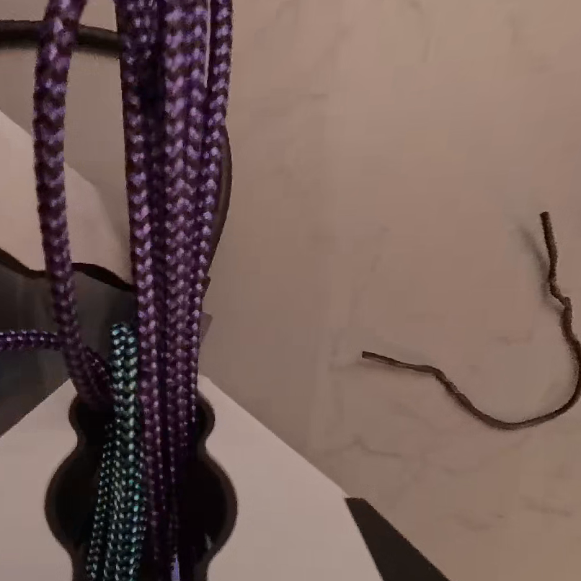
[INFO] the point at (238, 522) depth value (mm): 84
[INFO] the point at (352, 406) depth value (mm): 158
[INFO] the point at (507, 91) depth value (mm): 166
[INFO] the point at (537, 294) depth value (mm): 164
[INFO] the point at (198, 522) depth value (mm): 101
[INFO] the point at (142, 398) depth value (mm): 98
[INFO] the point at (442, 323) depth (mm): 161
